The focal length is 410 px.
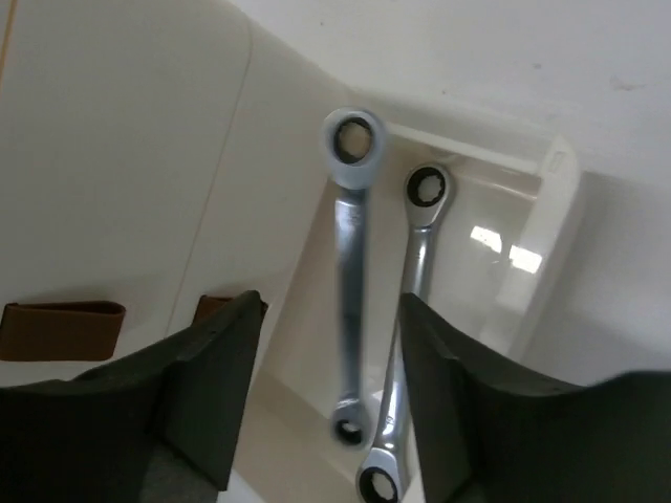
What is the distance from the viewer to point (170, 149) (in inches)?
6.12

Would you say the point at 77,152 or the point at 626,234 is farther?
the point at 626,234

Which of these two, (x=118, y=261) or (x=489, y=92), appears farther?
(x=489, y=92)

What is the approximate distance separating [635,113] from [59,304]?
0.933 ft

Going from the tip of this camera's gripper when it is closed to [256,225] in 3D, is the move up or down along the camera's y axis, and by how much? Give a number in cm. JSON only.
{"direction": "up", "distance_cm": 3.0}

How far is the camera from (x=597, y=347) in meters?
0.223

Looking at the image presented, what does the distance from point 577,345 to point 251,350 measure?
188 millimetres

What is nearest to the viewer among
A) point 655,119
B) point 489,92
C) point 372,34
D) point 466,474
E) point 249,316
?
point 466,474

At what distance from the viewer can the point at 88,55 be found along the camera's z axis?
123mm

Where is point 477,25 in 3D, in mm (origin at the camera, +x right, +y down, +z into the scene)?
(88, -148, 270)

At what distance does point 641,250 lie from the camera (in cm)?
21.5

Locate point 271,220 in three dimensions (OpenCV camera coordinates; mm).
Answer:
(-38, -14, 212)

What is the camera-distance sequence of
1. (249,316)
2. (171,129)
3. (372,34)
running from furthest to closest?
(372,34) > (171,129) > (249,316)

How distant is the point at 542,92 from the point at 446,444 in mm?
234

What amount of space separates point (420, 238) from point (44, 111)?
216 millimetres

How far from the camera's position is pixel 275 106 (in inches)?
7.40

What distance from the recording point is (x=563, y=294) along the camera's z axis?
234 millimetres

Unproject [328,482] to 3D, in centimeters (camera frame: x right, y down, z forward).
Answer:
(-1.2, 17.8, 31.1)

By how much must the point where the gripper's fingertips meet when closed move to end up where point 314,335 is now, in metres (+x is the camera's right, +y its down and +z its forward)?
(-0.018, 0.050, 0.174)

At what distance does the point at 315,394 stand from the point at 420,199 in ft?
0.563

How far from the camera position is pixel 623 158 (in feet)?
0.728

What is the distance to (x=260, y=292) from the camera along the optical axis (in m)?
0.227

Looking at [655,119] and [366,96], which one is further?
[366,96]

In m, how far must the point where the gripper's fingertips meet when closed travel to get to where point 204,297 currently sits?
0.077

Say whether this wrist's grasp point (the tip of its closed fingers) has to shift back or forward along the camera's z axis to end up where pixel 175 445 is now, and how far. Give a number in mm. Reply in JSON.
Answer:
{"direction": "back", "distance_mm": 73}

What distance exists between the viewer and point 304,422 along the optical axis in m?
0.326

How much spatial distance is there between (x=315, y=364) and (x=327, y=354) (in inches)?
0.54
